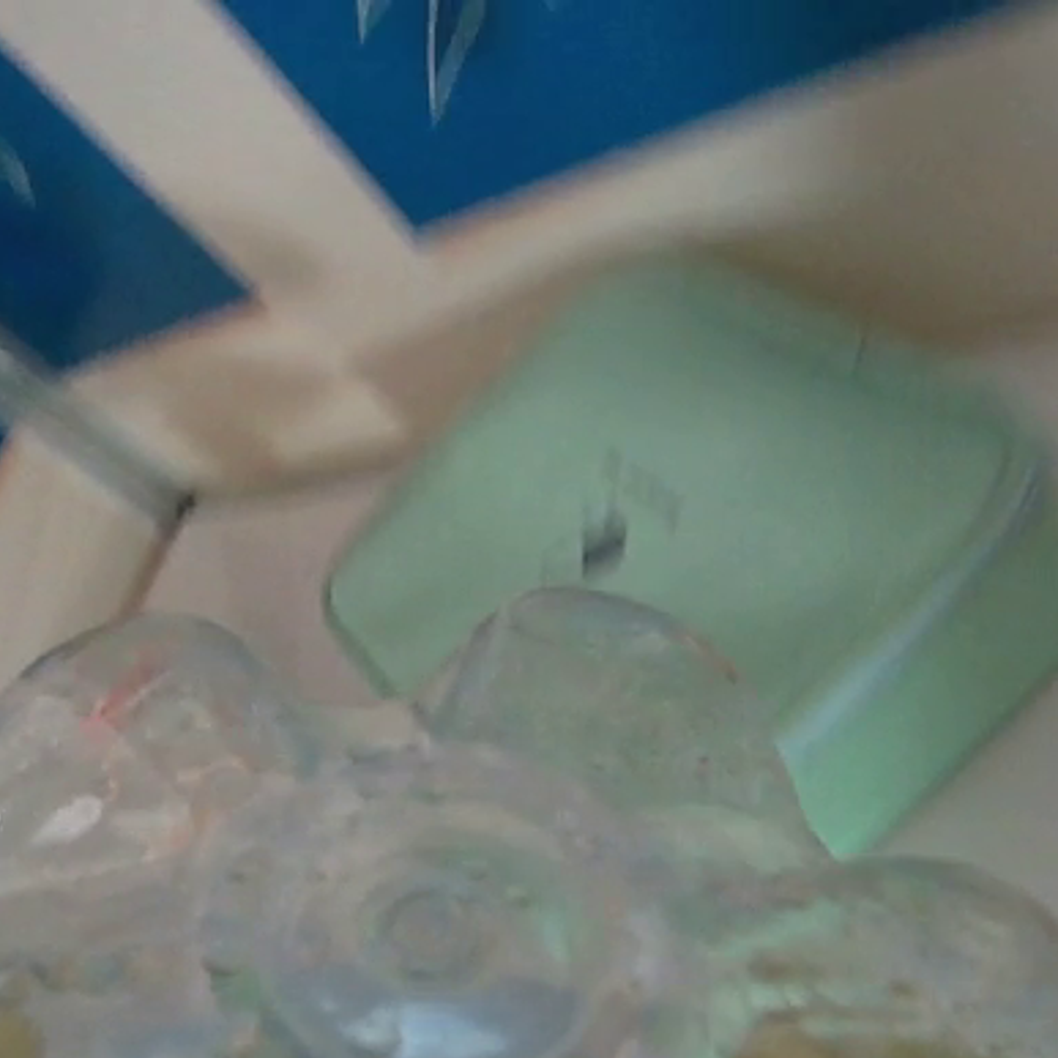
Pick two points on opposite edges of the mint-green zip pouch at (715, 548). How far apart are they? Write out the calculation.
Actual size ≈ 26.7 cm
Edges: (446, 436), (1041, 685)
Size in pixels = √((1041 − 446)² + (685 − 436)²) = 645 px
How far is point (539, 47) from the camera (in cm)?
42.3
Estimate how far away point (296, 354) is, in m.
0.673
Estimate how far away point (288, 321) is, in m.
0.646
